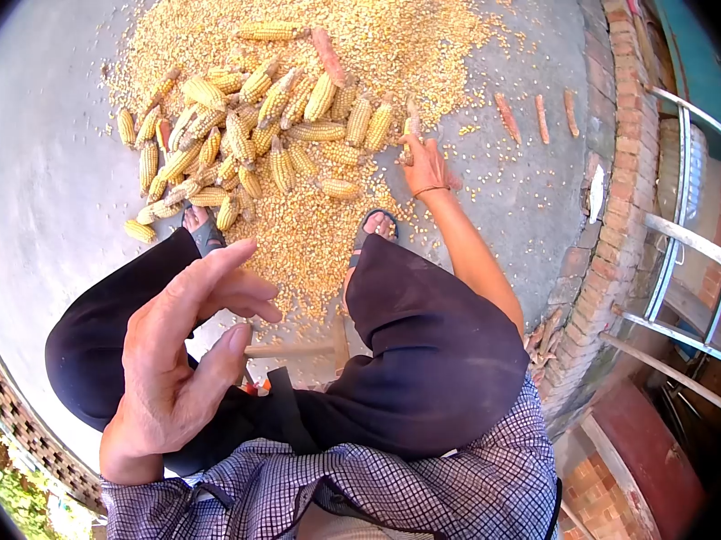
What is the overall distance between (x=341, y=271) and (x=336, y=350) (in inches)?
7.22

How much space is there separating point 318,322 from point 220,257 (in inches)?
23.95

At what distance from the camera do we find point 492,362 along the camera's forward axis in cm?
18.3

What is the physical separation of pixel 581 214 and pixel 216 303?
98.6 cm

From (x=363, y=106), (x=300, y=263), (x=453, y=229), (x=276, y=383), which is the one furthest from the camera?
(x=300, y=263)

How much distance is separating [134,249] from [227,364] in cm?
68.6

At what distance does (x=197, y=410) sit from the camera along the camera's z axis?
11.3cm

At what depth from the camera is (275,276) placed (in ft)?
2.083

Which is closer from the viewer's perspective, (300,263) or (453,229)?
(453,229)

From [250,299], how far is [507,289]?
0.324 metres

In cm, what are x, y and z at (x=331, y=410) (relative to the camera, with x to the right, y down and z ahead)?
(-3.7, 18.6, 33.2)

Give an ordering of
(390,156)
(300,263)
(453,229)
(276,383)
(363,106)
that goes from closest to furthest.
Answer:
(276,383) → (453,229) → (363,106) → (390,156) → (300,263)

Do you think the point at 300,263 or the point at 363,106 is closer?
the point at 363,106

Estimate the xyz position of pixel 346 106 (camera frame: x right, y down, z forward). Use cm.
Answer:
(-2.4, -30.9, 45.8)

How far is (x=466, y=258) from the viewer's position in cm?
38.8

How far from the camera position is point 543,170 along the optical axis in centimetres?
60.6

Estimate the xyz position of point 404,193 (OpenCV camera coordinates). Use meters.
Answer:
(0.098, -0.169, 0.593)

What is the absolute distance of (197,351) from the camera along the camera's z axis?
2.349 ft

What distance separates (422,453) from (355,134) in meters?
0.529

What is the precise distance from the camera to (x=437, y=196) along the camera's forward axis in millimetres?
436

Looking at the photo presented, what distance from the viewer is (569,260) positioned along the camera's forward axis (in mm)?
763

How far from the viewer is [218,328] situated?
67.5cm
